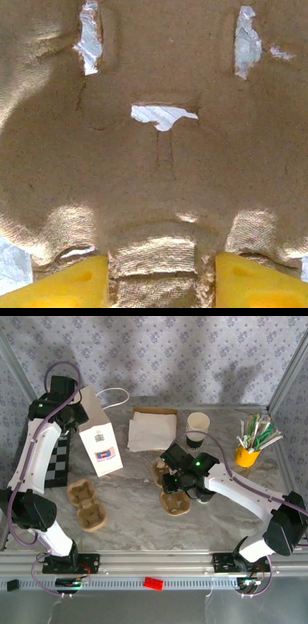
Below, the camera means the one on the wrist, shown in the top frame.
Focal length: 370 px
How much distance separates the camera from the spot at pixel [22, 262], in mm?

It's 270 millimetres away.

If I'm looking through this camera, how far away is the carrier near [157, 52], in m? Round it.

0.10 metres from the camera.

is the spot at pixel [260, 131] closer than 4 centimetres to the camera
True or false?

False.

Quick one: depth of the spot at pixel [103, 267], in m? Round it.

Roughly 0.08 metres.

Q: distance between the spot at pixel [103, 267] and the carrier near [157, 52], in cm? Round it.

Best guess: 6 centimetres.

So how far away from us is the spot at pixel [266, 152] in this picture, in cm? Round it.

Somewhere near 10 centimetres.

